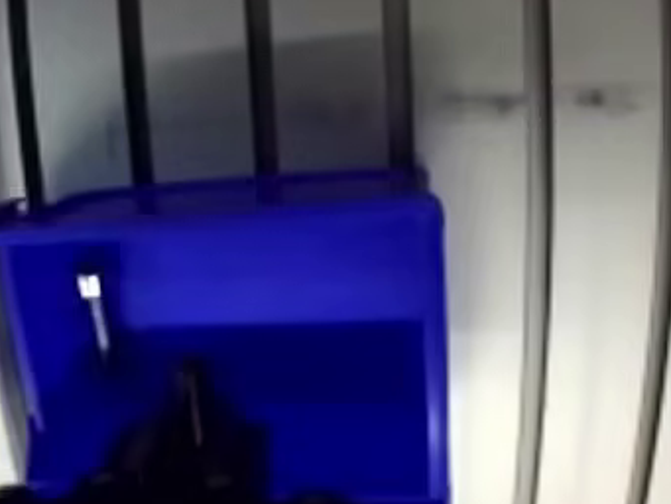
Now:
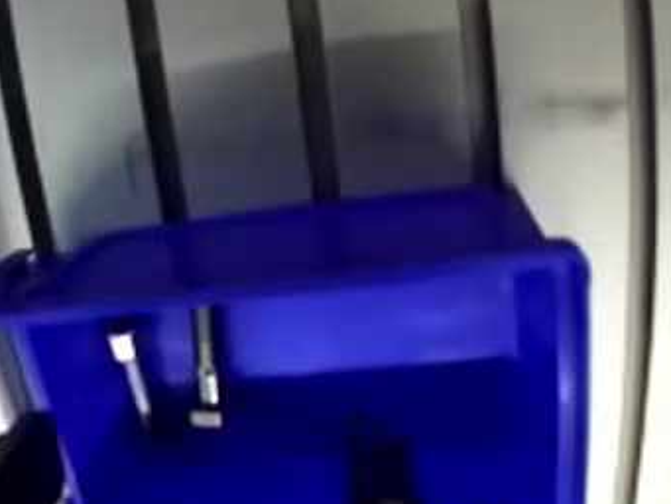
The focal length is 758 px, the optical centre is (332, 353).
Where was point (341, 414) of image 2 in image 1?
[269, 361]
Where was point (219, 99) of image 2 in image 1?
[185, 85]
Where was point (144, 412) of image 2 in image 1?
[103, 347]
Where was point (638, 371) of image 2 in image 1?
[539, 344]
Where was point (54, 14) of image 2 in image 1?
[59, 9]
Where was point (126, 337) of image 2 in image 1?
[94, 278]
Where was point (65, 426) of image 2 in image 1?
[35, 349]
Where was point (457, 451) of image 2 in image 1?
[364, 398]
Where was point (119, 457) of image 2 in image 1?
[78, 384]
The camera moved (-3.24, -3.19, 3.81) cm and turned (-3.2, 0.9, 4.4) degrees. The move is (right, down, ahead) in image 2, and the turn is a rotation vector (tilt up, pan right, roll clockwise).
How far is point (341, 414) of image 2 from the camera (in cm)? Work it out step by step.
In image 1: (269, 361)
Lens distortion: small
Corrected for the turn = (269, 361) rotated by (3.2, -0.9, -4.4) degrees = (256, 324)
Shift in y = 324 - 414 = -90 px
Pixels from centre = 324 - 353 = -29 px
Depth = (focal length × move down - pixels from centre × move ahead) / shift = (758 × (-3.19) - (-29) × 3.81) / (-90) = (-2418.02 - (-110.49)) / (-90) = -2307.53 / (-90) = 25.6 cm
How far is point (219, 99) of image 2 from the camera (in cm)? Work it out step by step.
In image 1: (185, 85)
Lens distortion: too large to triangulate
Estimated depth ≈ 22.0 cm
